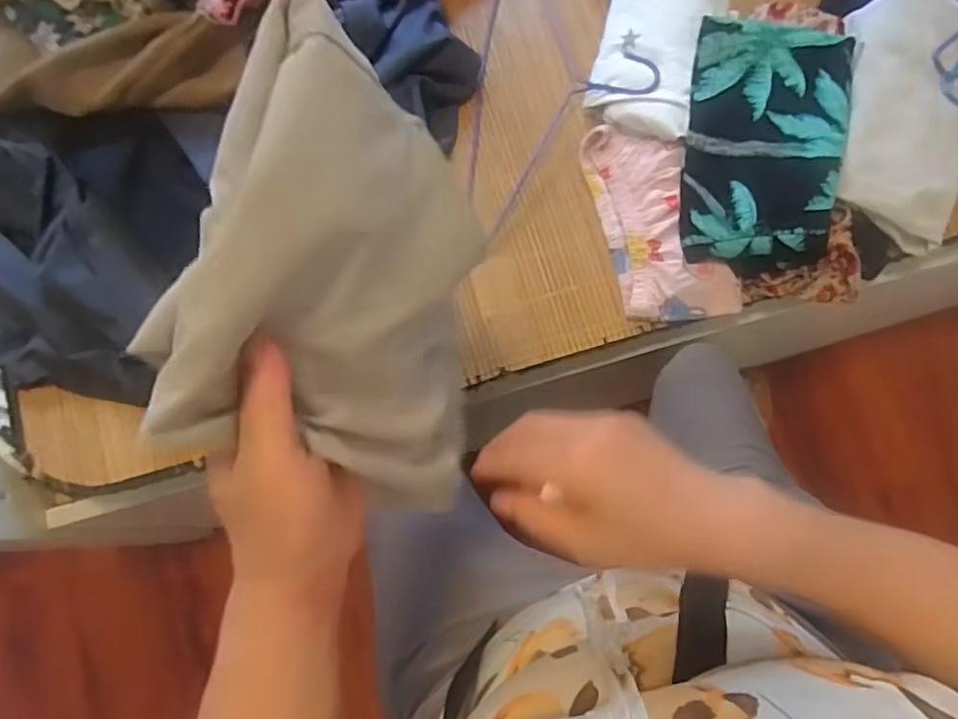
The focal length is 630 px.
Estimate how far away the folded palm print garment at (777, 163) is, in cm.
68.6
